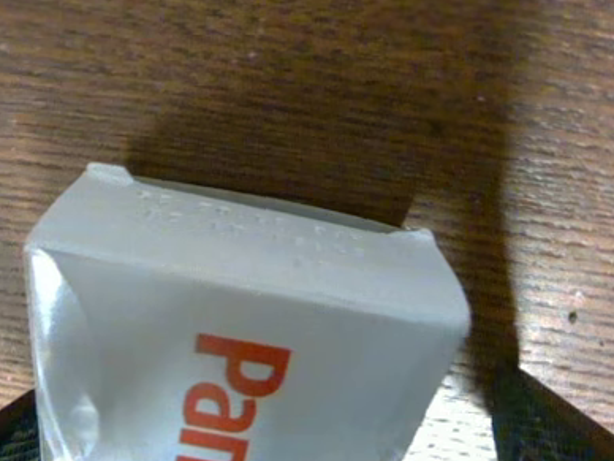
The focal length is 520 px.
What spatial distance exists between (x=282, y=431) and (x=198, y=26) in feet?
0.183

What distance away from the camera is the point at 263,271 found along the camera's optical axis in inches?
2.38

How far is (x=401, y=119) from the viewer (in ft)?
0.251

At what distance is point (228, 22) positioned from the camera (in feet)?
0.228

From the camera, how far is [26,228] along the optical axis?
8.3cm

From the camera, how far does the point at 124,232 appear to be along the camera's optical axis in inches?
2.39

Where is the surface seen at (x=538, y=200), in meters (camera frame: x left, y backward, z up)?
(-0.036, -0.083, 0.005)

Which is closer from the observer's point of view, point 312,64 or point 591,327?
point 312,64

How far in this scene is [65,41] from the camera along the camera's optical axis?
0.070 m

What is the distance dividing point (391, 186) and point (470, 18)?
26 millimetres

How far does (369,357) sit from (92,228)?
0.121 feet

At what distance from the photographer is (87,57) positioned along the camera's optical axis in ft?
0.232

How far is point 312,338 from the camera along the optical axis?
0.202 ft

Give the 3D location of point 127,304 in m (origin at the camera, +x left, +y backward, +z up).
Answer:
(0.021, -0.059, -0.009)

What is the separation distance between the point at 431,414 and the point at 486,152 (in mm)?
53

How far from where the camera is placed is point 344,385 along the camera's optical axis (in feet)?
0.214

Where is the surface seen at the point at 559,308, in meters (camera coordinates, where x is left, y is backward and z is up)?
(-0.043, -0.093, -0.013)

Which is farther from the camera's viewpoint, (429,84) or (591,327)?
(591,327)

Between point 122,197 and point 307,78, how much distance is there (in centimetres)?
3.1
